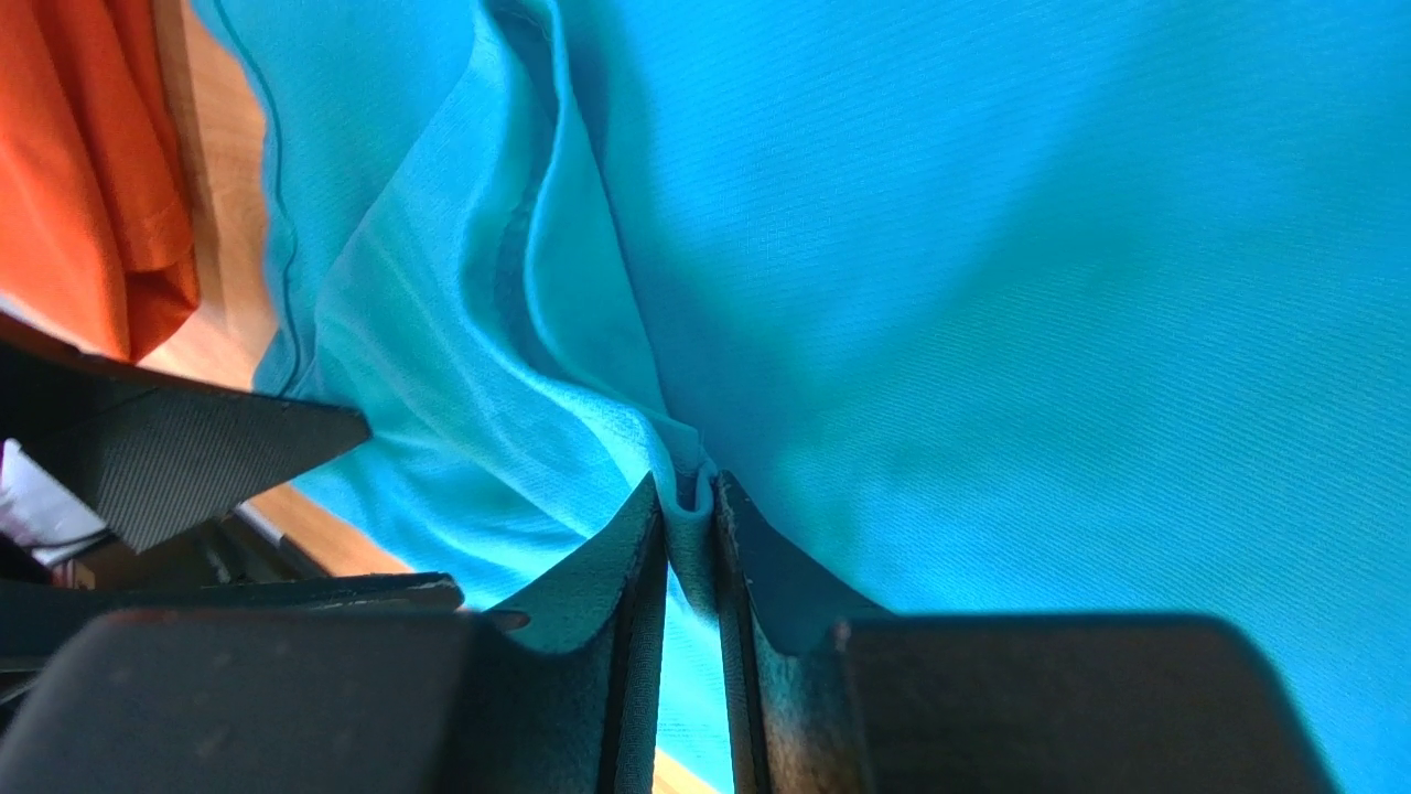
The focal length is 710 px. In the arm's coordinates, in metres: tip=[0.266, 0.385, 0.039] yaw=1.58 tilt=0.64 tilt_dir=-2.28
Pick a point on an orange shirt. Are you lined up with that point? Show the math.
Orange shirt: pixel (95, 213)
Where the gripper would land if it went straight down: (733, 437)
Gap right in the image ≈ -0.206 m
Gap up in the image ≈ 0.037 m
Image right, in the arm's axes = (cos(yaw), sin(yaw)) = (cos(1.58), sin(1.58)) = (-0.009, 1.000)
Image up, in the arm's axes = (-sin(yaw), cos(yaw)) = (-1.000, -0.009)
Move = gap right × image right + gap up × image up = -0.206 × (-0.009, 1.000) + 0.037 × (-1.000, -0.009) = (-0.035, -0.206) m
New position = tip + move = (0.266, 0.385) + (-0.035, -0.206) = (0.231, 0.179) m
Length of the move = √((-0.035)² + (-0.206)²) = 0.209 m
Lined up (within 0.02 m)? 0.209 ≥ 0.02, so no
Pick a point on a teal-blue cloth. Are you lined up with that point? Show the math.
Teal-blue cloth: pixel (938, 260)
Where the gripper would land if it went straight down: (733, 437)
Gap right in the image ≈ 0.039 m
Gap up in the image ≈ 0.047 m
Image right, in the arm's axes = (cos(yaw), sin(yaw)) = (cos(1.58), sin(1.58)) = (-0.009, 1.000)
Image up, in the arm's axes = (-sin(yaw), cos(yaw)) = (-1.000, -0.009)
Move = gap right × image right + gap up × image up = 0.039 × (-0.009, 1.000) + 0.047 × (-1.000, -0.009) = (-0.047, 0.039) m
New position = tip + move = (0.266, 0.385) + (-0.047, 0.039) = (0.219, 0.424) m
Length of the move = √((-0.047)² + 0.039²) = 0.061 m
Lined up (within 0.02 m)? 0.061 ≥ 0.02, so no
